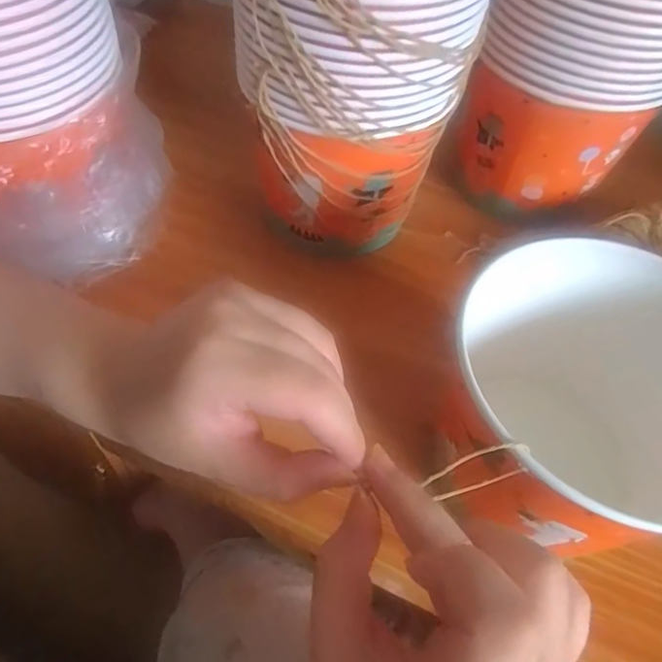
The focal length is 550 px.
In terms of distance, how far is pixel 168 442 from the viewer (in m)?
0.22

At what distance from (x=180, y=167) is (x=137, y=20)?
0.24 m

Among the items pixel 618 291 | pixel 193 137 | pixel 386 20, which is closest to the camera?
pixel 386 20

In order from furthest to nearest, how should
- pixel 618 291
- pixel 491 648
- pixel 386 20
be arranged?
pixel 618 291 > pixel 386 20 > pixel 491 648

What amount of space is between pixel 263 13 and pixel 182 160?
0.24 meters

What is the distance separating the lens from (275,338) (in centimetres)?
21.1

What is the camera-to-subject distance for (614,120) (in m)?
0.42

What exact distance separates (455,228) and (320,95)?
0.21 m

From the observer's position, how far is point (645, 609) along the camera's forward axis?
0.34 m

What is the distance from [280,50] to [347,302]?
0.629 feet

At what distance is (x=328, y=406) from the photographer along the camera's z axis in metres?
0.20

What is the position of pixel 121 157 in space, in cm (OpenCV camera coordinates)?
(-15.1, -12.4, 38.9)

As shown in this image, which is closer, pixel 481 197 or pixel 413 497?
pixel 413 497

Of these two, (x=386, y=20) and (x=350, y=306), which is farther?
(x=350, y=306)

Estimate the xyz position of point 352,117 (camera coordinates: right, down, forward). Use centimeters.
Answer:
(1.3, -13.6, 35.2)

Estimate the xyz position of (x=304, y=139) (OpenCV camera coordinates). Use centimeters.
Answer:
(-1.9, -13.0, 37.2)

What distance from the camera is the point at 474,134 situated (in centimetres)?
47.6

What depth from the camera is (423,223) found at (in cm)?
50.9

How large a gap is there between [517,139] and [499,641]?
0.40 metres

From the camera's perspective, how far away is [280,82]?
34.5cm

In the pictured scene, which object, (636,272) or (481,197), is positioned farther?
(481,197)

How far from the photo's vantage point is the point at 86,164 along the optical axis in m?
0.36

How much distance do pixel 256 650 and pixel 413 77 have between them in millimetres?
407
